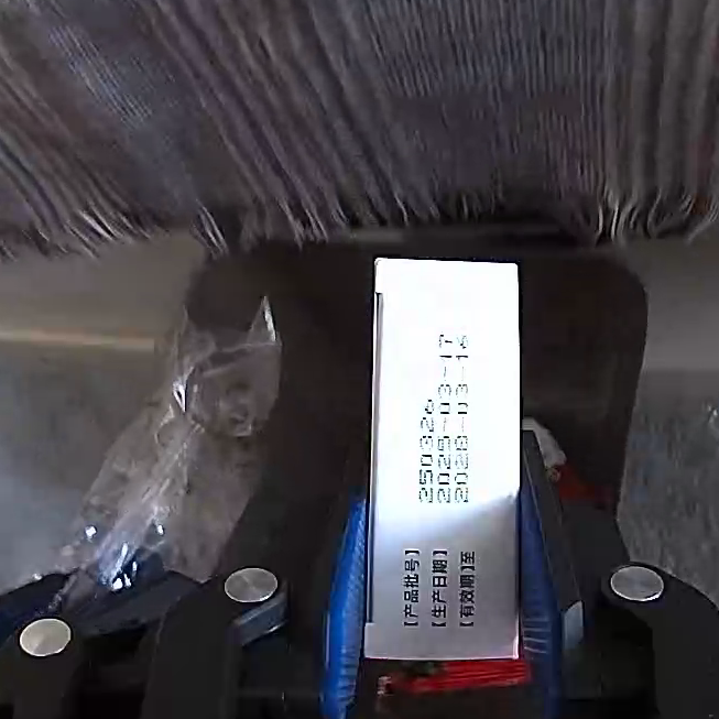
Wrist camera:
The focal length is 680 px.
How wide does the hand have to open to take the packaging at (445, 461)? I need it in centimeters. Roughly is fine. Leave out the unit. 2
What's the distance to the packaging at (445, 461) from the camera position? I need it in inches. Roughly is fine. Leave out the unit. 4
